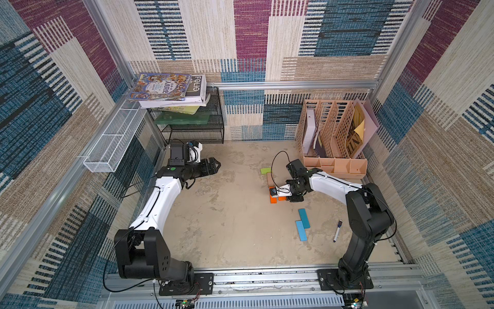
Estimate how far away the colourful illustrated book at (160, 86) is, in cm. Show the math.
Endpoints: (133, 86), (188, 87)
True size: about 23.7 cm
Apparent size = sqrt((188 - 133)^2 + (87 - 86)^2) = 55 px
Focal length: about 200 px
Depth = focal length * true size / apparent size = 200 * 23.7 / 55 = 86.2 cm
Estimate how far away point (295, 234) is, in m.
0.87
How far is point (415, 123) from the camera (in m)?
0.78
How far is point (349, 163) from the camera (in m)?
1.02
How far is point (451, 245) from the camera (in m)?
0.65
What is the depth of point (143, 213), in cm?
47.0
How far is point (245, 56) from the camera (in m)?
0.86
